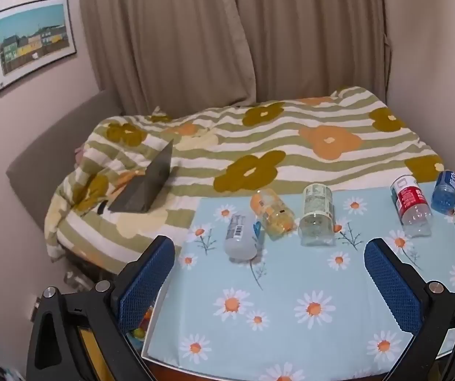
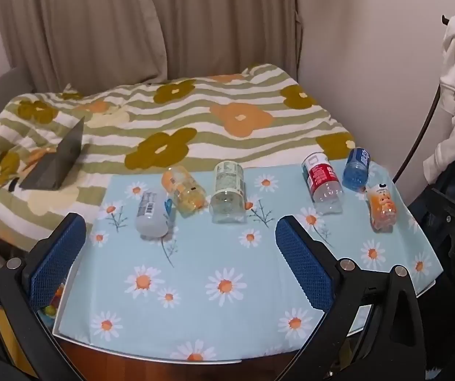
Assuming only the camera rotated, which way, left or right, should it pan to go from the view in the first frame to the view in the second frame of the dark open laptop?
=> right
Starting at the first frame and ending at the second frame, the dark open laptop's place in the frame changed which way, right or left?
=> left
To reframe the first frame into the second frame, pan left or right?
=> right
